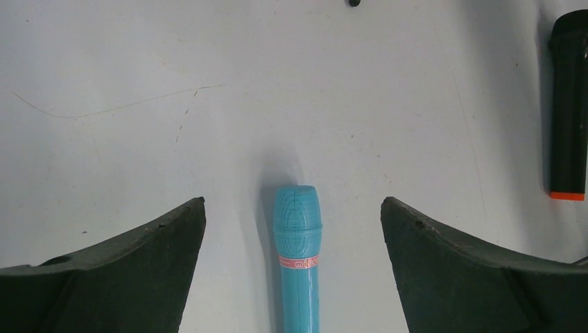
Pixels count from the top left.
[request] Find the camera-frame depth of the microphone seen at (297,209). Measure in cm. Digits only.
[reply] 25.6
